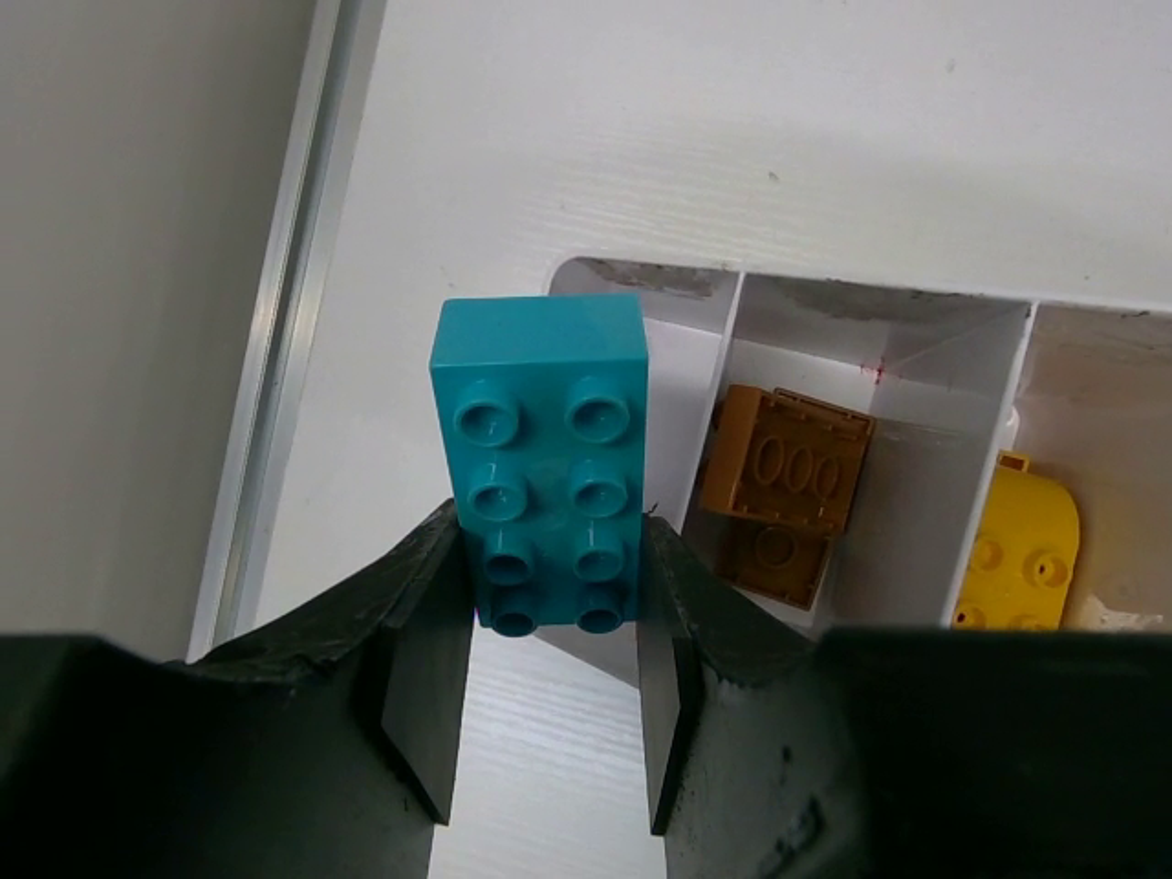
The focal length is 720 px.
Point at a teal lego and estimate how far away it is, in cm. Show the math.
Location: (539, 376)
Edge pixels: (450, 469), (644, 463)
Size in pixels = √((644 - 450)² + (469 - 463)²) = 194 px
Physical size ≈ 3.0 cm
Distance from the camera = focal length · physical size / size in pixels = 720 · 3.0 / 194 = 11.1 cm
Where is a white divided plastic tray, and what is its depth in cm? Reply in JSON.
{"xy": [962, 376], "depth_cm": 14.4}
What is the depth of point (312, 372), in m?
0.265
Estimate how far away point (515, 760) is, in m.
0.256
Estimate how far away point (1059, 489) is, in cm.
17.6
